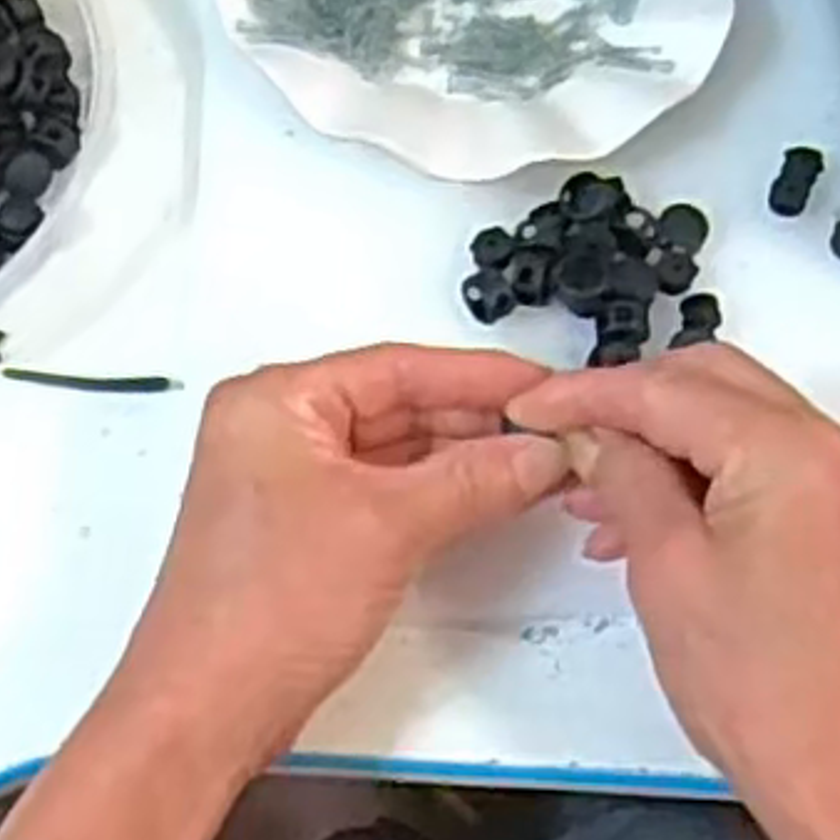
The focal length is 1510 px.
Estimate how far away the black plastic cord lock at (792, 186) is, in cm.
51.6
